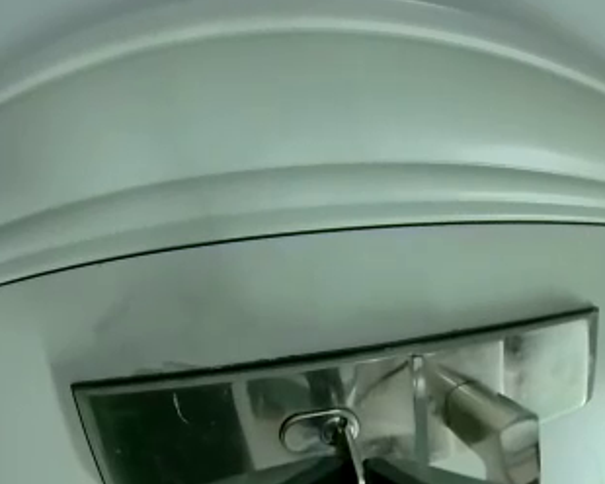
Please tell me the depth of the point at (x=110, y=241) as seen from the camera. 12.2 cm
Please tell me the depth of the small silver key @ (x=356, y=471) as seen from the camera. 8.2 cm
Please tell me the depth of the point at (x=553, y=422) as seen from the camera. 14.6 cm
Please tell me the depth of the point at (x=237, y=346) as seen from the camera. 12.6 cm
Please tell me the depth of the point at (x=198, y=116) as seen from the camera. 12.3 cm
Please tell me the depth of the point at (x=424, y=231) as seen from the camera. 14.5 cm
